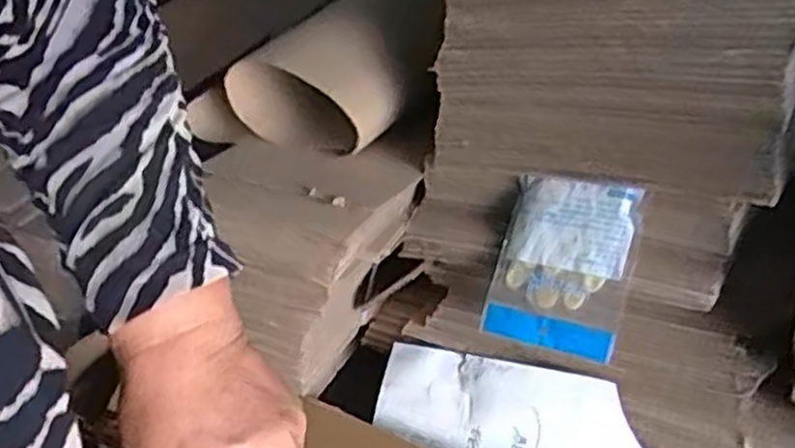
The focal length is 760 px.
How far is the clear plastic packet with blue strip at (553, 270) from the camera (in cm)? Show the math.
Opposite edges: (580, 179), (544, 350)
Actual size ≈ 17.8 cm
Apparent size = √((580 - 544)² + (350 - 179)²) = 175 px
Depth = focal length × actual size / apparent size = 760 × 17.8 / 175 = 77.3 cm
